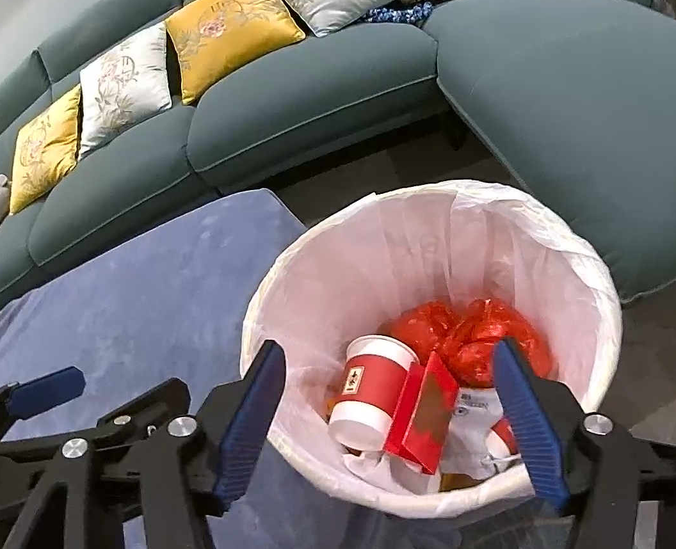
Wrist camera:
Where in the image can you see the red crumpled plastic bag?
(477, 330)
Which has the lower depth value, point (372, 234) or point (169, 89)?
Point (372, 234) is in front.
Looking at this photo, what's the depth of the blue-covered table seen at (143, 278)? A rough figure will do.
The camera is 53 centimeters from the blue-covered table seen at (143, 278).
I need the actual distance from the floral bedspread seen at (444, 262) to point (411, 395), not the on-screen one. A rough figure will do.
No floral bedspread in view, so I can't say.
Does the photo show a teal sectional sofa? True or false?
True
